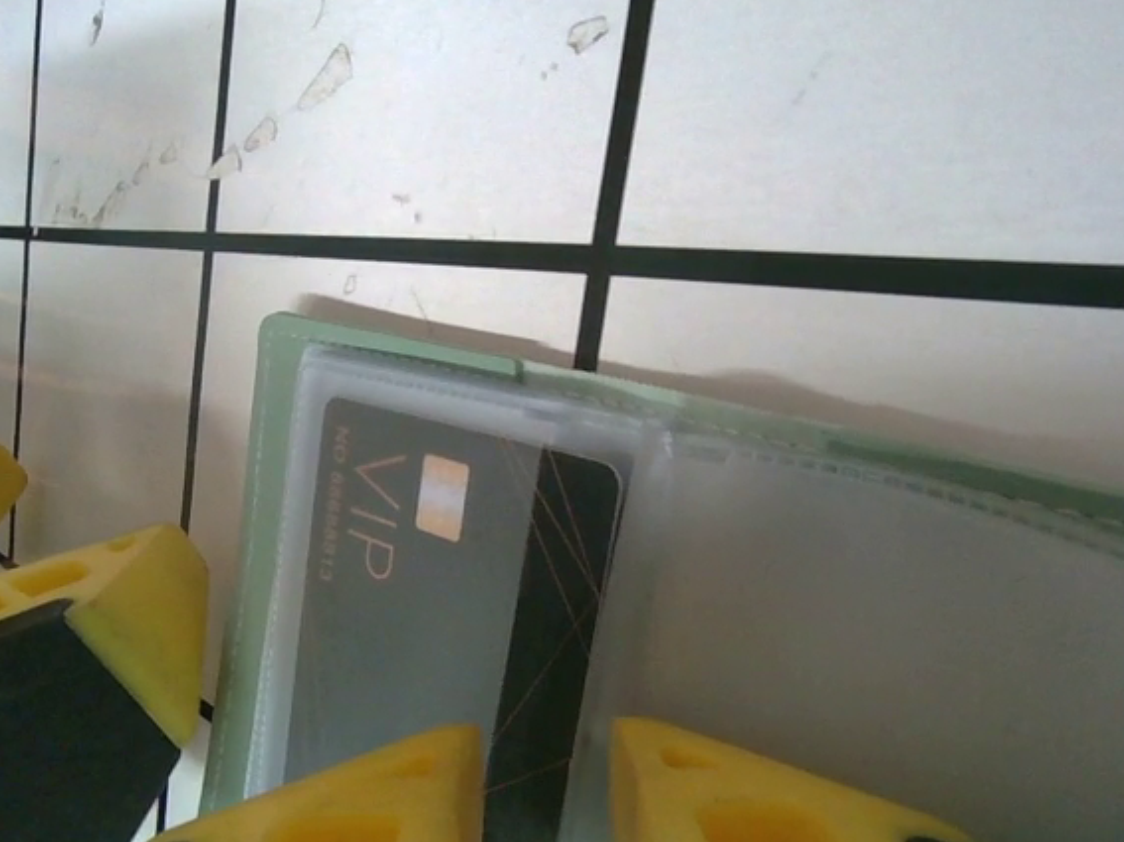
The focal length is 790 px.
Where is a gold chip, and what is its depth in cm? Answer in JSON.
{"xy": [445, 498], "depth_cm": 11.5}
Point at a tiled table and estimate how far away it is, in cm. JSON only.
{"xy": [845, 131], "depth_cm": 8.5}
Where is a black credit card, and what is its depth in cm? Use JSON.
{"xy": [429, 607], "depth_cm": 11.8}
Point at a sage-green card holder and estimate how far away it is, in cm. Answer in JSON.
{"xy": [845, 644], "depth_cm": 8.2}
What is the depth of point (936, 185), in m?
0.080
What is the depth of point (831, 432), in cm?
8.4
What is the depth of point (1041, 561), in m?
0.072
